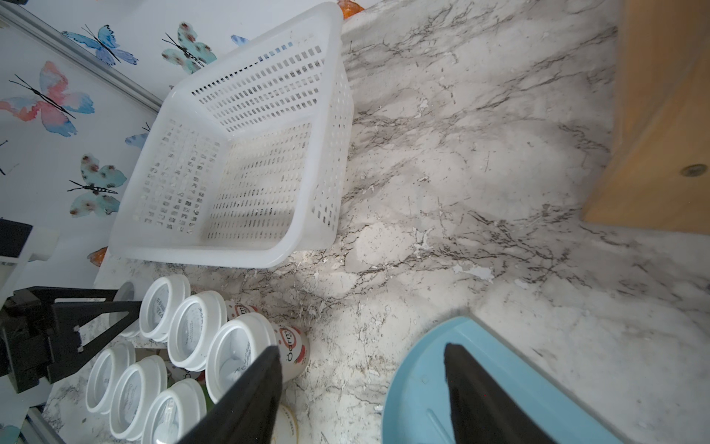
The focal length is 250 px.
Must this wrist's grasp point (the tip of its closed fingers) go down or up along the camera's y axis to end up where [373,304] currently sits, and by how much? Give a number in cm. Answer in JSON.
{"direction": "down", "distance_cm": 2.8}

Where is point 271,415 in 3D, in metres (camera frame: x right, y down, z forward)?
(-0.030, 0.065, 0.089)

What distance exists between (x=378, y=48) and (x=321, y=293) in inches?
12.95

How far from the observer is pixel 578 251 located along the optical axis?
0.188m

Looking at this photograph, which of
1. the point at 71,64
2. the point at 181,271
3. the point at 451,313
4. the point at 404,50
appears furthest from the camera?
the point at 71,64

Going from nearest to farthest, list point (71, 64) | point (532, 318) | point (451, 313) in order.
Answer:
point (532, 318) < point (451, 313) < point (71, 64)

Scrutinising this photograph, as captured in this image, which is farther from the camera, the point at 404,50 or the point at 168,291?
the point at 404,50

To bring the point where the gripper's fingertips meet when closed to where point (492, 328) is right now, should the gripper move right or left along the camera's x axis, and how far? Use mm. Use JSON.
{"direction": "right", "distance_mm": 107}

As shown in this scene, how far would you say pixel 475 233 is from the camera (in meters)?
0.226

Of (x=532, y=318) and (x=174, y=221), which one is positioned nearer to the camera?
(x=532, y=318)

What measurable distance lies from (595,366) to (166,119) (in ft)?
1.823

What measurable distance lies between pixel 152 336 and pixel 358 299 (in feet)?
0.753

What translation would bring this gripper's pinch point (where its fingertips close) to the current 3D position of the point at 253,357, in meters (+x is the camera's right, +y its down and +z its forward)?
(-0.084, 0.052, 0.106)

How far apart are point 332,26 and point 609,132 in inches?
10.23

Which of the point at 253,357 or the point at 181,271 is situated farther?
the point at 181,271

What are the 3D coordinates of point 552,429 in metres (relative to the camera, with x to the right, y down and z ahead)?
(0.129, 0.129, 0.164)

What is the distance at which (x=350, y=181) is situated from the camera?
0.312 metres

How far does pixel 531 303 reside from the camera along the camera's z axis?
0.628ft

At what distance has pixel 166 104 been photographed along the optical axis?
390 millimetres

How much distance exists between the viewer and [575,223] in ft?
0.636

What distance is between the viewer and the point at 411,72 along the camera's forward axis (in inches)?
12.56

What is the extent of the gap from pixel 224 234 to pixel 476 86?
1.284ft

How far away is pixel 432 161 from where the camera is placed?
0.877ft

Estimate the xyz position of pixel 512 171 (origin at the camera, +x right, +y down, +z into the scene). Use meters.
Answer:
(0.142, -0.041, 0.227)

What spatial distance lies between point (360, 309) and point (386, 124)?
208 millimetres

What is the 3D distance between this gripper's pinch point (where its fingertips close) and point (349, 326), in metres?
0.168

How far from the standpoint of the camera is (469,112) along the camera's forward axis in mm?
264
